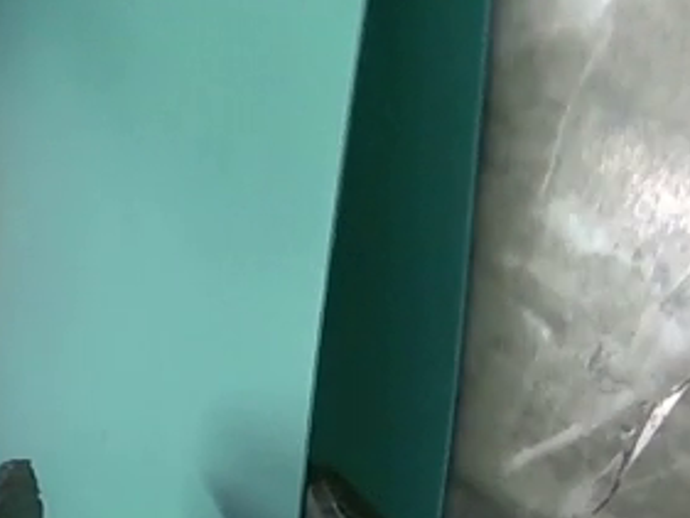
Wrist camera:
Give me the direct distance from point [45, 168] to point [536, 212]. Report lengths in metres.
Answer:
around 0.137 meters
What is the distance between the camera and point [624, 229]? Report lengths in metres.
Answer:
around 0.124 meters
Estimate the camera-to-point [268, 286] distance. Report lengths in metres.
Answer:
around 0.154 meters
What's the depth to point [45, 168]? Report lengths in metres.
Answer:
around 0.229 meters
